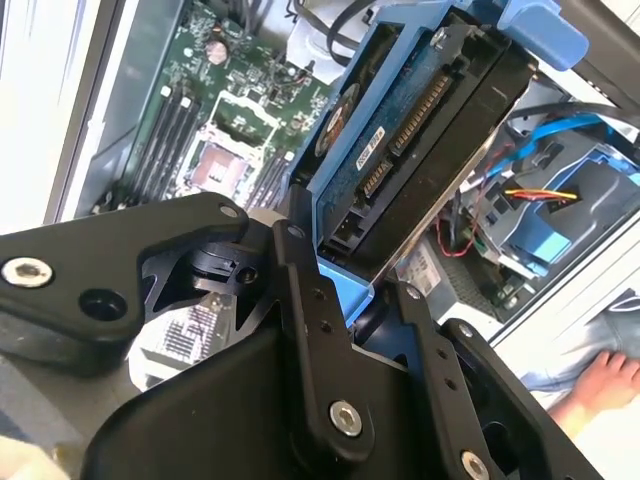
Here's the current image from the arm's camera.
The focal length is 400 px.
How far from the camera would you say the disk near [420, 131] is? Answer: 0.110 m
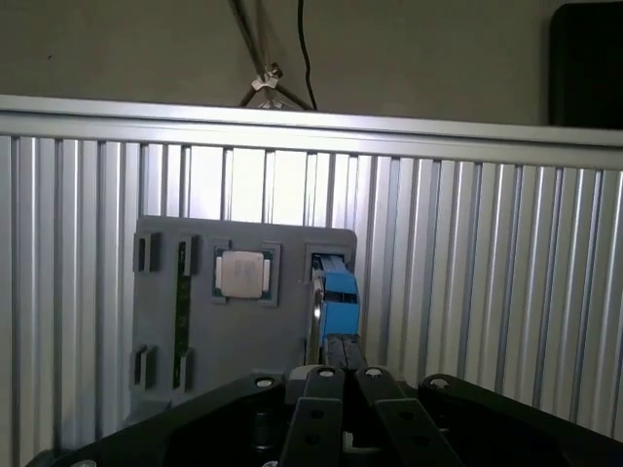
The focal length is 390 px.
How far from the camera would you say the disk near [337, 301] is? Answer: 0.216 m
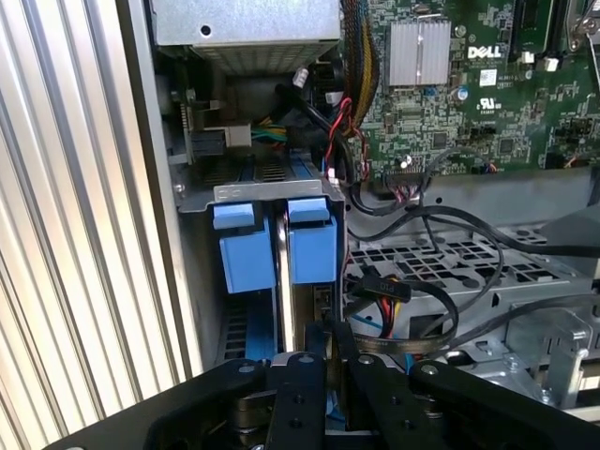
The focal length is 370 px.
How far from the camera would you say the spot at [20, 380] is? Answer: 0.355 m
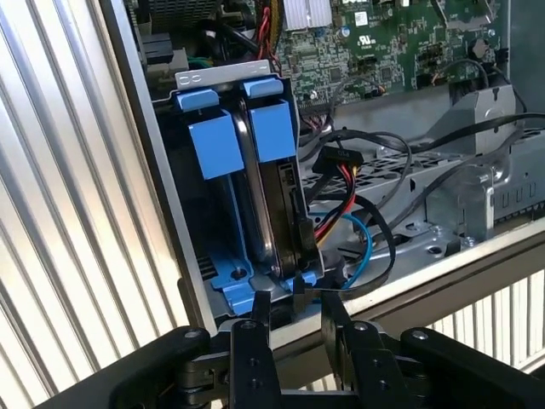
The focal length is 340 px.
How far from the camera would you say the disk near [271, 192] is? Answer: 0.179 m
